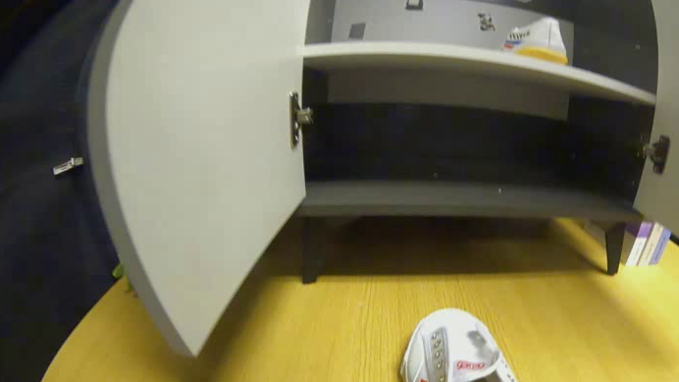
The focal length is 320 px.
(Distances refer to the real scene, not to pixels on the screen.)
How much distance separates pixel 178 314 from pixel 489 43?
0.636 m

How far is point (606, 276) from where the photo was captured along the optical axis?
1.057ft

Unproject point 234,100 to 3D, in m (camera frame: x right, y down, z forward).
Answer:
(-0.072, -0.069, 0.192)

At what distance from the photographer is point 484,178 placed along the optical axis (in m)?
0.413

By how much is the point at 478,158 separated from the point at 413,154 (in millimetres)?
120

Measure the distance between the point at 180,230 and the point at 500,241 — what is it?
1.548 ft

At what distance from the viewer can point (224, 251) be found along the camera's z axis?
184 mm

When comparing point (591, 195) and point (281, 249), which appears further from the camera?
point (281, 249)

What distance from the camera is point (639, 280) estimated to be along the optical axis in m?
0.297

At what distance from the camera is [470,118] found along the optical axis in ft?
1.781

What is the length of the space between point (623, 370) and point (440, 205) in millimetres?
293

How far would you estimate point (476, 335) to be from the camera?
0.682 feet

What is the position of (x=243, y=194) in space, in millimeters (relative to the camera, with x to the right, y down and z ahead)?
(-68, 1, 214)

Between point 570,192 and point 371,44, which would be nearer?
point 371,44

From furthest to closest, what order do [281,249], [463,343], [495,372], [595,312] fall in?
[281,249] > [595,312] > [463,343] > [495,372]

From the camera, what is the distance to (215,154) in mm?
178

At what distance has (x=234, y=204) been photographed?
0.656 feet

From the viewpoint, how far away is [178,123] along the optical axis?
0.140 m

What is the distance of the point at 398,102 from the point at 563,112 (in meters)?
0.332

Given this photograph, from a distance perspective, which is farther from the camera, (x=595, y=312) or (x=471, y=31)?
(x=471, y=31)

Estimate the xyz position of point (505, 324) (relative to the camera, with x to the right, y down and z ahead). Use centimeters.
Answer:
(17.7, 16.2, 27.4)

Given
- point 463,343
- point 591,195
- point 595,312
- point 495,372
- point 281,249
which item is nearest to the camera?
point 495,372

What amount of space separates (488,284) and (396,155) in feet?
0.997
